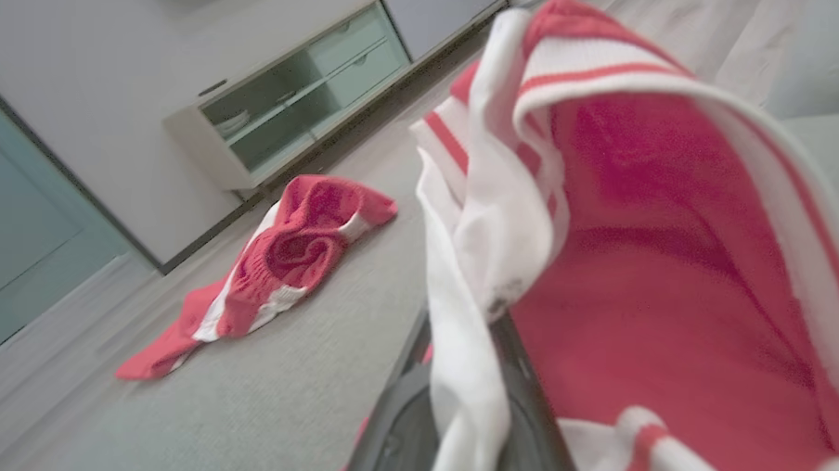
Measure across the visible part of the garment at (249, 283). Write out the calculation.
True span ≈ 24.7 cm
Opposite edges: (146, 379), (358, 183)
Span in pixels = sqrt((358 - 146)^2 + (379 - 183)^2) = 289 px
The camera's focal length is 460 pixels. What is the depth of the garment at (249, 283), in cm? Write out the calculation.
Distance from the camera = focal length * true span / span in pixels = 460 * 24.7 / 289 = 39.3 cm
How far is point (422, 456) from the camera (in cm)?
6.6
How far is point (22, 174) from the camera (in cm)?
212.9
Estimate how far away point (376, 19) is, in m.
2.069
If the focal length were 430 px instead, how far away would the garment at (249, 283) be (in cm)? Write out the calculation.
Distance from the camera = focal length * true span / span in pixels = 430 * 24.7 / 289 = 36.8 cm
